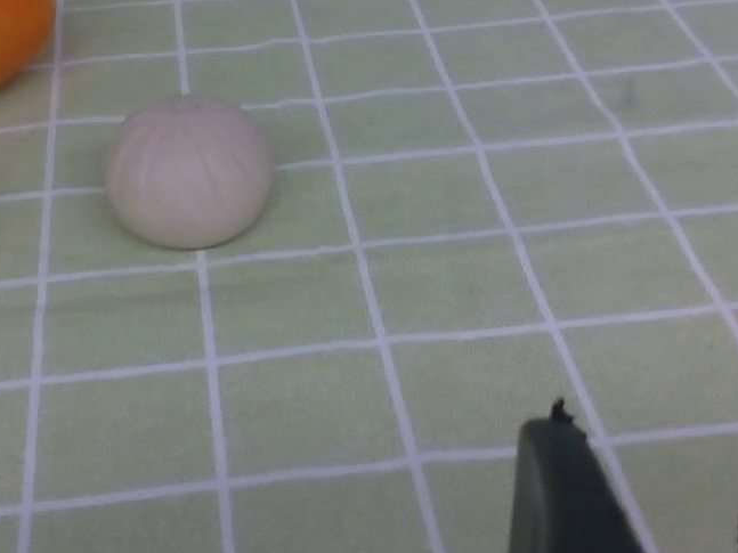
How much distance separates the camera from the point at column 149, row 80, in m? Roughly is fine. about 0.38 meters
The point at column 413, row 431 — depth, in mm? about 273 millimeters
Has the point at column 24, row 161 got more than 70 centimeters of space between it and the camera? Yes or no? no
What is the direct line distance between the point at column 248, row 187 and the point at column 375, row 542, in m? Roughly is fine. about 0.11 meters
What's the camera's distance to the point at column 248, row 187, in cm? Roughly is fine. about 31 centimeters
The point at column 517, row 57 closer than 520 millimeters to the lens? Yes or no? yes
